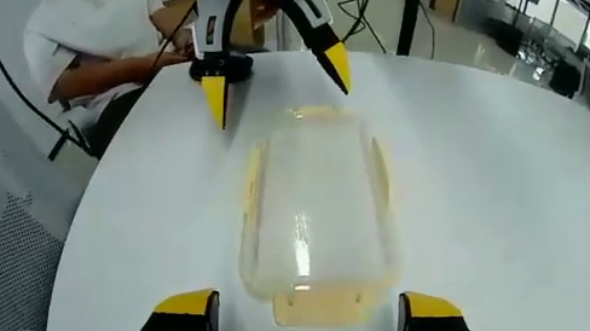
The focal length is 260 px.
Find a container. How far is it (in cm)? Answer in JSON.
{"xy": [312, 203], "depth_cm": 20.1}
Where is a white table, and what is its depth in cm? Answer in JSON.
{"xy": [521, 212], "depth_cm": 19.0}
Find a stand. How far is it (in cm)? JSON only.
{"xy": [409, 16], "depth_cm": 49.2}
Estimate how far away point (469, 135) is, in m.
0.261
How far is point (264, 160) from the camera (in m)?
0.231
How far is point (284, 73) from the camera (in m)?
0.338
